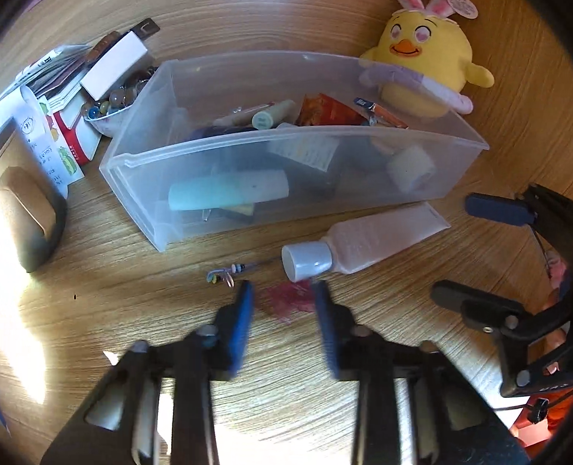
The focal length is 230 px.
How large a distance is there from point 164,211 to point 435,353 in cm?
14.2

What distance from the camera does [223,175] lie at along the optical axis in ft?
0.339

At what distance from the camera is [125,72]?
0.140 metres

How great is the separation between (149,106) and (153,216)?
0.077m

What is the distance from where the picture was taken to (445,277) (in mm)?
142

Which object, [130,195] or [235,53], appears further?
[235,53]

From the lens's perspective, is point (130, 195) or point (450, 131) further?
point (450, 131)

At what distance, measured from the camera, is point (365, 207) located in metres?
0.168

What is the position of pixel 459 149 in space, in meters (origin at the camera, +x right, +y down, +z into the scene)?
(0.123, -0.059, 0.122)

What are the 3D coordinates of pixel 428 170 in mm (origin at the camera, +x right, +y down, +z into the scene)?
(104, -45, 141)

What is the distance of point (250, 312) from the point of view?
0.317ft

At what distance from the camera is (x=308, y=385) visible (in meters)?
0.103

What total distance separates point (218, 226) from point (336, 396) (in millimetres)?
124

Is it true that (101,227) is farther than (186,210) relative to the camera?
Yes

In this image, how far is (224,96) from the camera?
0.674 ft

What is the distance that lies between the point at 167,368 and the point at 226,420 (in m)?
0.060

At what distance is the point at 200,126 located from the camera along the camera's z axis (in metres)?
0.214

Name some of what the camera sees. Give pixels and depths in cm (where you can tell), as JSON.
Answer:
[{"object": "clear plastic bin", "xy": [296, 152]}, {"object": "small pink wrapper", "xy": [291, 298], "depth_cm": 12.9}, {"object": "wooden bench", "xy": [135, 306], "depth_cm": 11.6}, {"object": "white cap", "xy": [307, 260], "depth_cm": 12.2}]
